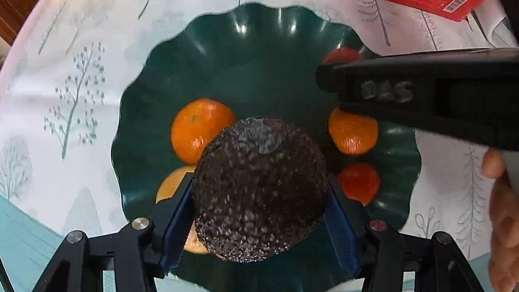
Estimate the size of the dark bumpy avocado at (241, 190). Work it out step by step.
True span ≈ 5.2 cm
Opposite edges: (192, 190), (326, 190)
Span in pixels = 326 - 192 = 134 px
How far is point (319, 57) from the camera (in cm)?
20.3
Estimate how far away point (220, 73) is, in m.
0.198
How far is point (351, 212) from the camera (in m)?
0.081
